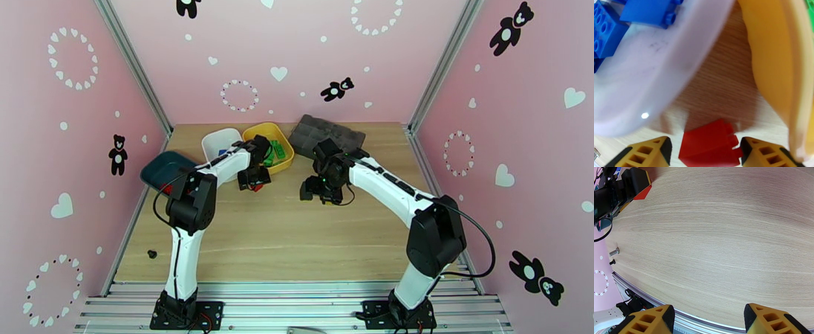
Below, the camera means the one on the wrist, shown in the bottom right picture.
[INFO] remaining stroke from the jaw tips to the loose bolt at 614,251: 9.6 in
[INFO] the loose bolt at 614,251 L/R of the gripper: left
